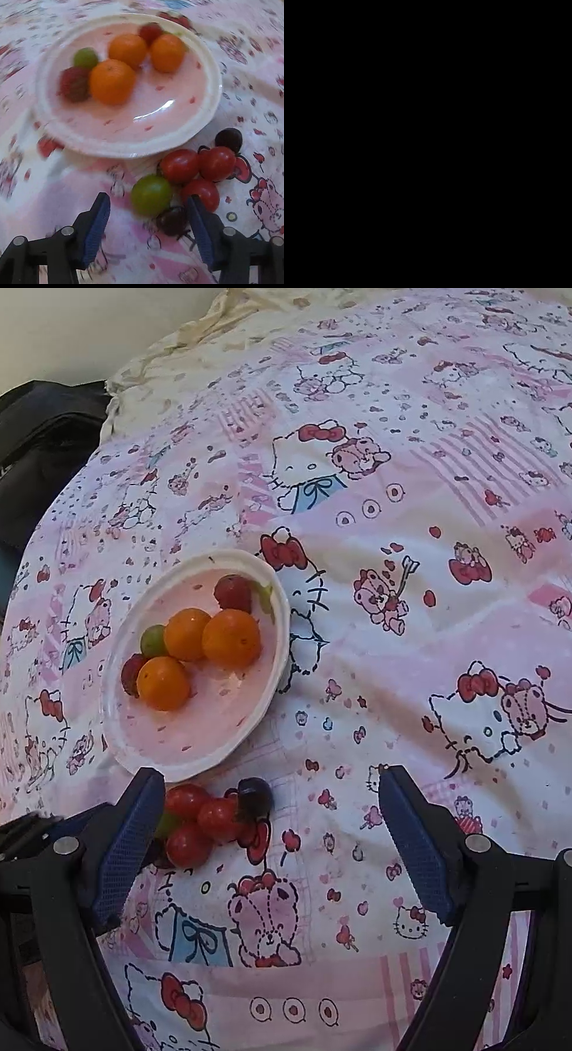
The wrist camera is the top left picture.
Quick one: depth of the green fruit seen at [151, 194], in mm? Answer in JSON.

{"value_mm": 126}

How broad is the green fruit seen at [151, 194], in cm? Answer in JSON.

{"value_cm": 3.4}

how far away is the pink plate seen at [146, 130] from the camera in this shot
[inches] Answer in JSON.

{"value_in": 6.2}

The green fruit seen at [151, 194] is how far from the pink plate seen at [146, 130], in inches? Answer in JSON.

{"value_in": 2.4}

